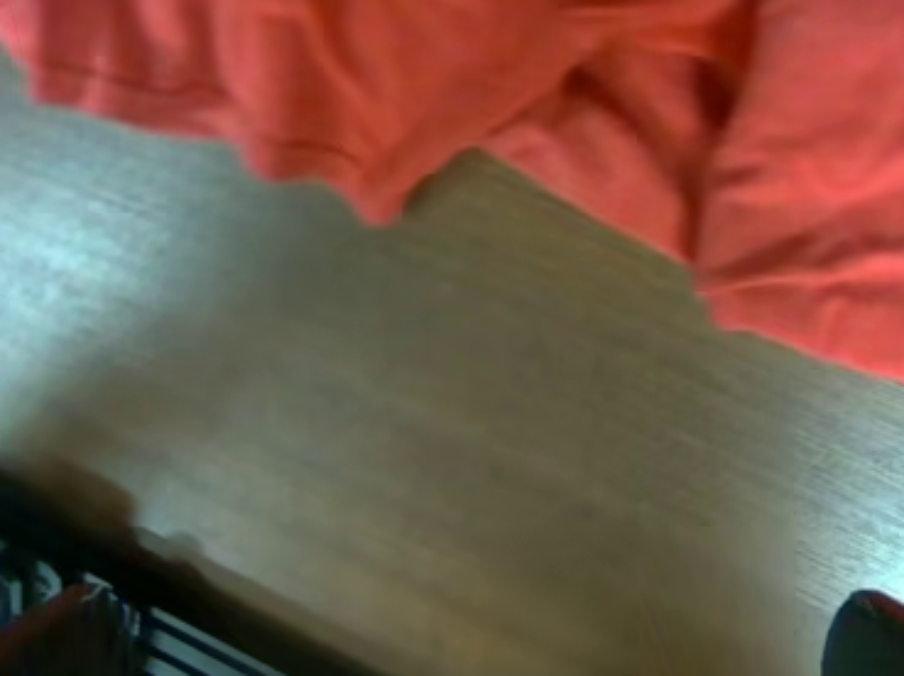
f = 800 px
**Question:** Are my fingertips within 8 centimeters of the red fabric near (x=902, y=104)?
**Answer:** No

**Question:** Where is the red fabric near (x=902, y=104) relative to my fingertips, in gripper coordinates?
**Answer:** 10.9 centimeters right / 4.2 centimeters up / 13.9 centimeters forward

